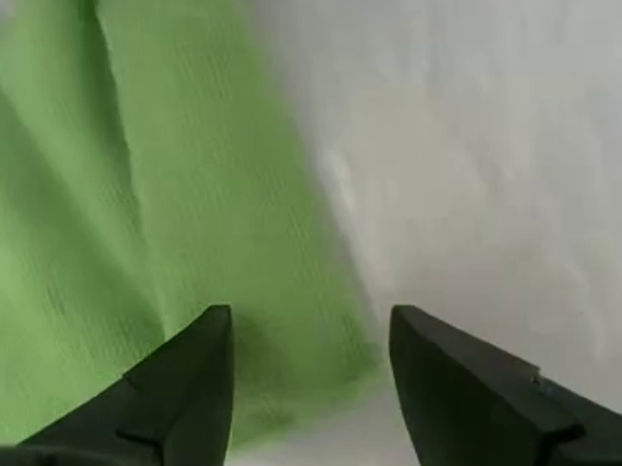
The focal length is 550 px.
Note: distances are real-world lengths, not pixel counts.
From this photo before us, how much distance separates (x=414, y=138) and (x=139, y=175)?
70 mm

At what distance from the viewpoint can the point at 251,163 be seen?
132 mm

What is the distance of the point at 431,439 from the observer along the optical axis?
0.088 m

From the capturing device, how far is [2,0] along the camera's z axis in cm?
16.9

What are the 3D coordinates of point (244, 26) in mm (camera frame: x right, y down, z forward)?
(-17, -53, 141)

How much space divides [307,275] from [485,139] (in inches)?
2.16

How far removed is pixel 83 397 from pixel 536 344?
0.110 metres

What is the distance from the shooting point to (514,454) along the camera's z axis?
65mm

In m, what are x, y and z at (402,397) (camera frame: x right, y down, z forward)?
(0.016, 0.030, 0.100)

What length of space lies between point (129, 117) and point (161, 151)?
0.52 inches

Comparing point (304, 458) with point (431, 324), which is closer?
point (431, 324)

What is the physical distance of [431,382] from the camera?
0.286ft

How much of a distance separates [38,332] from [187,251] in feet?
0.157

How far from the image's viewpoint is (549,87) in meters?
0.137

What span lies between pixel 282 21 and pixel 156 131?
4.8 centimetres

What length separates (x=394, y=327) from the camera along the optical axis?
0.105m

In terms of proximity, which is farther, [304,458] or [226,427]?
[304,458]

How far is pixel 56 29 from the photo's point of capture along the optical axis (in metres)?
0.148

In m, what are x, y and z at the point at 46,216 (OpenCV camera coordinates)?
(-0.072, -0.005, 0.143)

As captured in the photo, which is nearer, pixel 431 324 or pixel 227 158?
pixel 431 324

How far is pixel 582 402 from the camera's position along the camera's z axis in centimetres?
7.0
